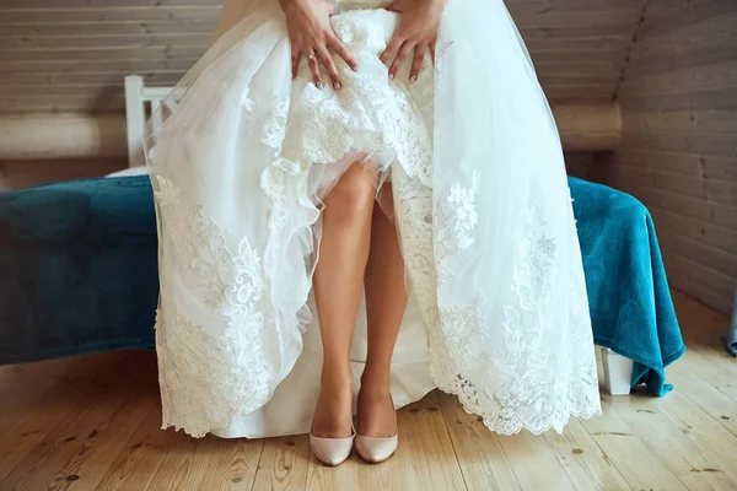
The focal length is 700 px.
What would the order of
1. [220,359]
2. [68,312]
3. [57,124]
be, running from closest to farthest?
[220,359]
[68,312]
[57,124]

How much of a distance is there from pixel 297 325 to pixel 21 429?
64 centimetres

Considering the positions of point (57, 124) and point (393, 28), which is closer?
point (393, 28)

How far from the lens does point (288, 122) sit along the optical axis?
109 centimetres

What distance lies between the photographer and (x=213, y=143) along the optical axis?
1073mm

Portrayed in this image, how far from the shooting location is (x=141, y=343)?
1.45 m

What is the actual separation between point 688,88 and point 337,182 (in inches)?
60.0

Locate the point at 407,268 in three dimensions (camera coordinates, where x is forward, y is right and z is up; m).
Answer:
(1.13, 0.06, -0.04)

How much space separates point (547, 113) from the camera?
1.20 m

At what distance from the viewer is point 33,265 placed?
141 cm

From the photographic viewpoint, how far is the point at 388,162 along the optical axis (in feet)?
3.58

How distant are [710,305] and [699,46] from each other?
30.5 inches

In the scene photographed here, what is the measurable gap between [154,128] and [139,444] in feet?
1.88

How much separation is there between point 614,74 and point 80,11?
1.95 m

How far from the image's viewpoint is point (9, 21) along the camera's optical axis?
2.38m

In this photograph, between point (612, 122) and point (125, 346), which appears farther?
point (612, 122)

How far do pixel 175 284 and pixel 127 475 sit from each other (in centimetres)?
34

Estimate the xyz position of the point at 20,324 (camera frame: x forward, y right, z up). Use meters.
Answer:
(1.42, -0.71, -0.16)

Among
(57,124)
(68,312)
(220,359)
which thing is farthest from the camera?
(57,124)

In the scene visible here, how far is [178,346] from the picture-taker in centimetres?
111

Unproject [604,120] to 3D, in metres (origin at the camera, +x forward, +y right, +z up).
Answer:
(2.76, 0.94, 0.49)

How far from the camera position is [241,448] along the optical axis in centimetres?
125

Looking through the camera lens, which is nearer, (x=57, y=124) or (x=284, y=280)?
(x=284, y=280)
